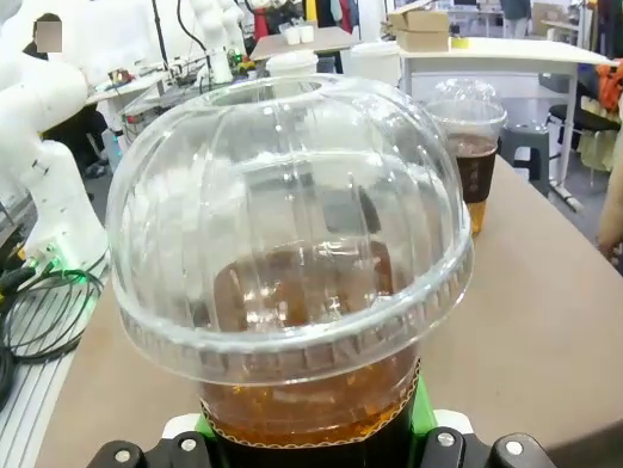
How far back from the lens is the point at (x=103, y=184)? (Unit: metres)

Estimated at 3.26 metres.

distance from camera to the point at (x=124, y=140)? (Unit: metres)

It's 2.36 metres away.

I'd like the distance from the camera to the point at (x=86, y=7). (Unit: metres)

Looks like 2.08 metres.

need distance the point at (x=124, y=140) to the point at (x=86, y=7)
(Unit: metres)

Straight line: 0.88 metres.

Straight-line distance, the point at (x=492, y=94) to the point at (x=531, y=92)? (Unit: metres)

It's about 4.88 metres.

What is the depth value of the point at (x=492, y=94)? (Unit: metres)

0.40 metres, roughly.

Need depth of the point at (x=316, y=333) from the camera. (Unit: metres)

Looks like 0.07 metres.

